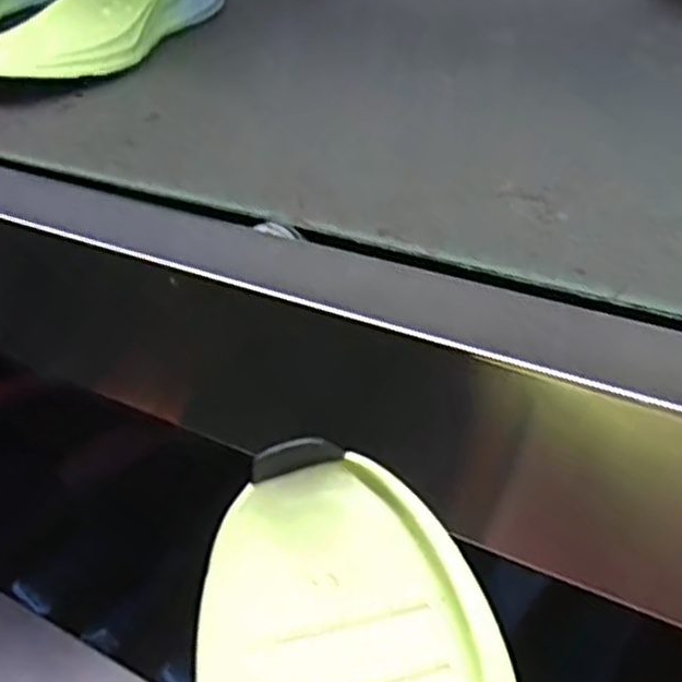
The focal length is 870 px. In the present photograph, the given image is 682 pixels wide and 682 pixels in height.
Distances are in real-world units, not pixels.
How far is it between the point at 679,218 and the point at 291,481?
0.689 ft

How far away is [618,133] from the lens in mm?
455

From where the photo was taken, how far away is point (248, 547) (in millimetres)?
281

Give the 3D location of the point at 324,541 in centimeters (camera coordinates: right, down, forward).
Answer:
(-0.5, 6.6, 28.0)

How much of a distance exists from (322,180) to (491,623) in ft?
0.792

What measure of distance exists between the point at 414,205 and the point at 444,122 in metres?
0.097

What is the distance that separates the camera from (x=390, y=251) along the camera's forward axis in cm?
37.4

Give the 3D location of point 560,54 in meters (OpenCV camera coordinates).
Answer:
(0.135, -0.177, 0.559)

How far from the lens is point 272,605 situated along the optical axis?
0.277 meters

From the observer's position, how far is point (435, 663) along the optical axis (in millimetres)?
265

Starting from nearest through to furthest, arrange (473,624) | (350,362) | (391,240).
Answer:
(473,624)
(391,240)
(350,362)

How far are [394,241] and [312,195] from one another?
0.061 meters

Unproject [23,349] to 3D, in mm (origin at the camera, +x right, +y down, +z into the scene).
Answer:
(-281, 8, 756)

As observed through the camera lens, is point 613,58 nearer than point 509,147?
No

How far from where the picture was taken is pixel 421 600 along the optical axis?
0.887 ft

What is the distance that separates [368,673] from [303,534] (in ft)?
0.159

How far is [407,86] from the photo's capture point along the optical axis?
1.760ft

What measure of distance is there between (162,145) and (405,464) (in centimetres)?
36.4

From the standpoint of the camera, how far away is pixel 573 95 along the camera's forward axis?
0.501 m

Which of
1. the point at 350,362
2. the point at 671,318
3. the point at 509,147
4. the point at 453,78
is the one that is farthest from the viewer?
the point at 350,362

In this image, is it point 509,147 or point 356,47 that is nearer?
point 509,147

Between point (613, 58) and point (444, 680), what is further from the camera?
point (613, 58)

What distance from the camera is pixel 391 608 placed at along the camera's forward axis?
0.273 metres
